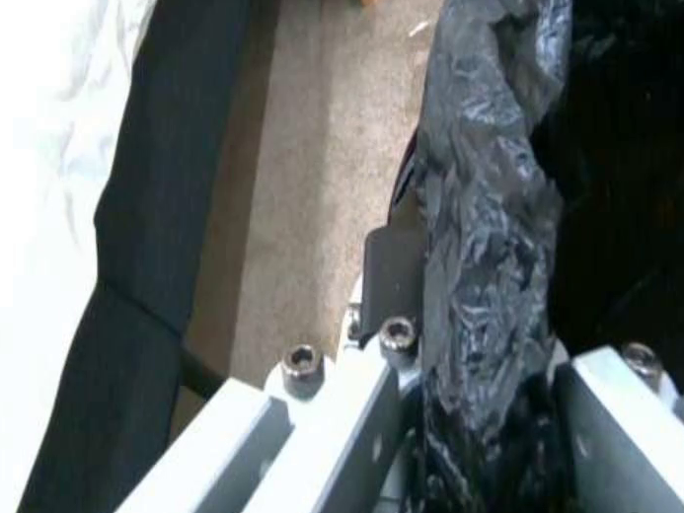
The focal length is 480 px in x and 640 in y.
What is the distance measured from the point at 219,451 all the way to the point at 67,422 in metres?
0.332

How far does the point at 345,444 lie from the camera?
76 mm

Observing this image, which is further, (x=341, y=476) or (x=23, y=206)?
(x=23, y=206)

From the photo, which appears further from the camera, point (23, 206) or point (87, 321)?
point (87, 321)

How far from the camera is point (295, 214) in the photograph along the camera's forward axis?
783 millimetres

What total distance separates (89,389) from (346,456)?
36.0 cm

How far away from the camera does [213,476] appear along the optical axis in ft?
0.253

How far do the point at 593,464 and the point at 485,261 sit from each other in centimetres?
3.2

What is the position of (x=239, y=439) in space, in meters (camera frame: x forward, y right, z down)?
(0.083, -0.017, 0.023)

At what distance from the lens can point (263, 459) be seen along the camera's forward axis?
0.087m

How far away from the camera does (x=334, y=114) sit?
842 mm

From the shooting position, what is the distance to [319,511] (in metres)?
0.068

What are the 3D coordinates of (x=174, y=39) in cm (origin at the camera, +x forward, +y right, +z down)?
(54.3, -18.4, -18.0)

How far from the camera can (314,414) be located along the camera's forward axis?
0.267 feet

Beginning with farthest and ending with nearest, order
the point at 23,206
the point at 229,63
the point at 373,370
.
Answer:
the point at 229,63, the point at 23,206, the point at 373,370

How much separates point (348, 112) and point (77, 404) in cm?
56.2

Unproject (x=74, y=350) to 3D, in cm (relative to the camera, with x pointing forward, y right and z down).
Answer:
(37.4, -19.4, 5.1)

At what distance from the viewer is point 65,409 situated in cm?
35.9

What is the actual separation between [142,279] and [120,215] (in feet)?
0.150

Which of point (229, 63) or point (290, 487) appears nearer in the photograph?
point (290, 487)

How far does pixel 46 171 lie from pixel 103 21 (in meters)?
0.134

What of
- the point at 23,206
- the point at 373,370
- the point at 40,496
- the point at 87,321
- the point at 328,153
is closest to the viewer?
the point at 373,370

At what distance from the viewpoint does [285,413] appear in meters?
0.093
